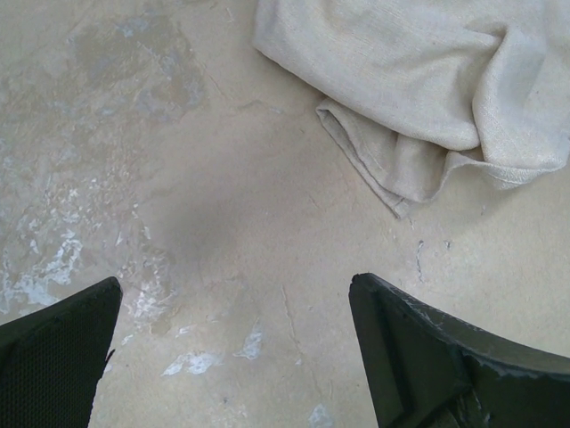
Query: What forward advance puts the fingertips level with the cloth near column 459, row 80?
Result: 14.9 cm
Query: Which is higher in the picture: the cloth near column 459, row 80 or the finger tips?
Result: The cloth near column 459, row 80
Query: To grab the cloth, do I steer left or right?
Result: Right
